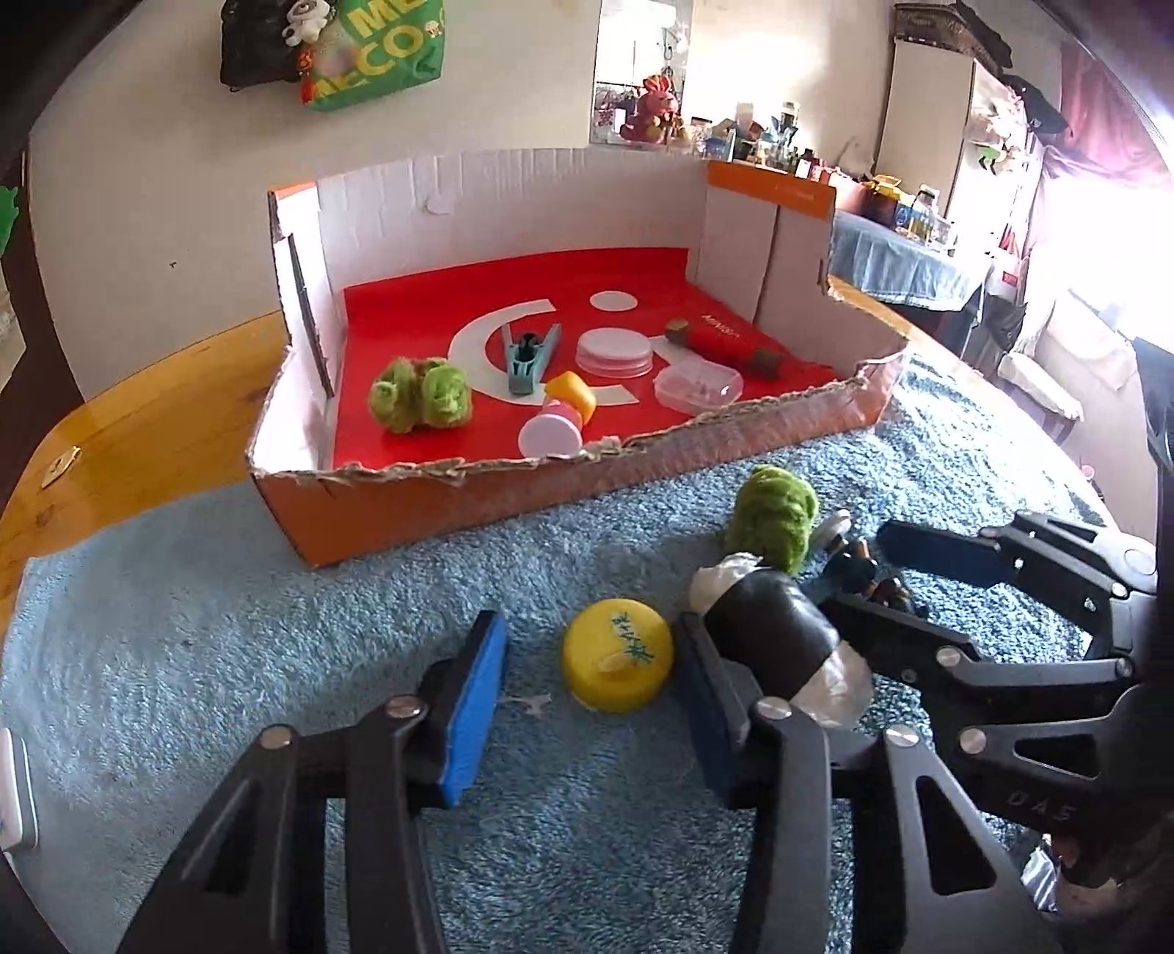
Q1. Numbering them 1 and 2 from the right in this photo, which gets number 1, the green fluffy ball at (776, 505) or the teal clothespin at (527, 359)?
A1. the green fluffy ball

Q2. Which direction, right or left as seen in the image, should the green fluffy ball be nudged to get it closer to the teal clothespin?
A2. left

